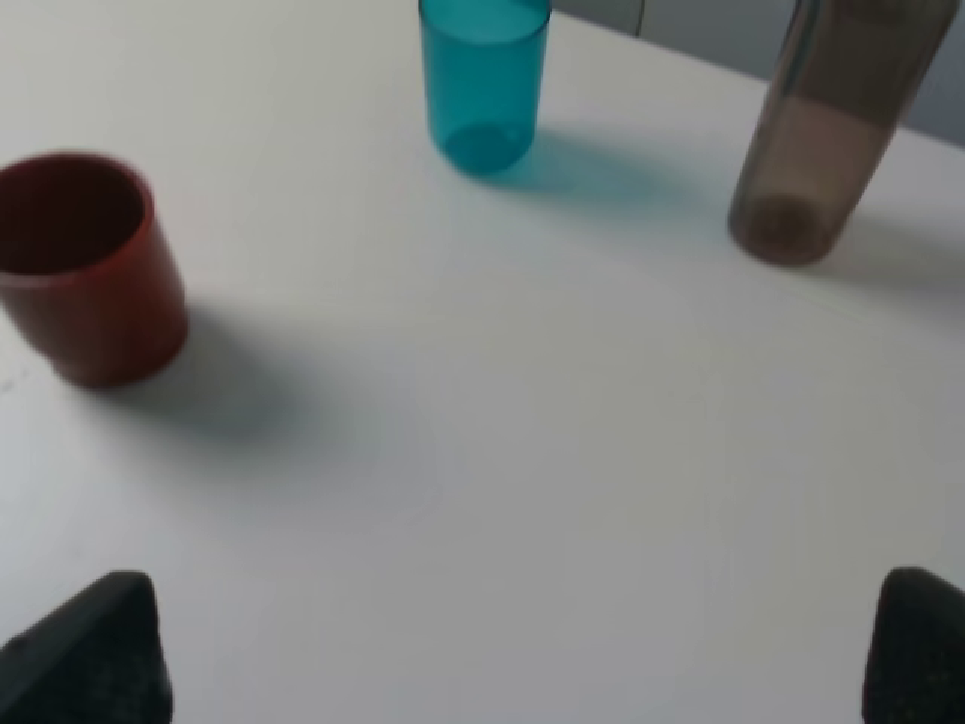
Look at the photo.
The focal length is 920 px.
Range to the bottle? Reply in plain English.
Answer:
About 46.0 centimeters from the camera.
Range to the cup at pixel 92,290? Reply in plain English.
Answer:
About 36.9 centimeters from the camera.
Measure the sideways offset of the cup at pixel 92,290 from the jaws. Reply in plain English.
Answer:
15.1 centimeters left, approximately.
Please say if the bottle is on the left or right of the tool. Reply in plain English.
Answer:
right
